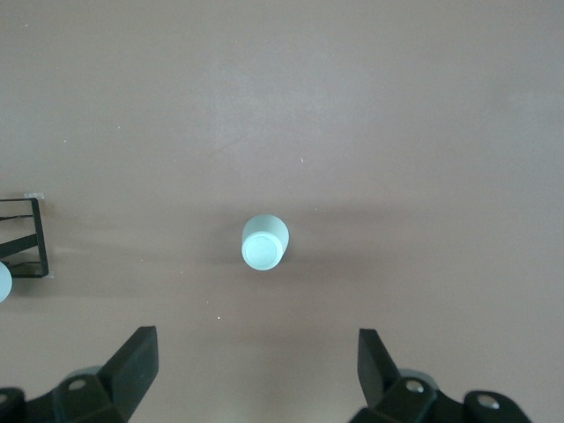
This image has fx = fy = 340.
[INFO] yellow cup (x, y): Yellow cup not visible
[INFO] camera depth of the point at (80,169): 21.0 inches
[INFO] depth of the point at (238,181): 21.1 inches
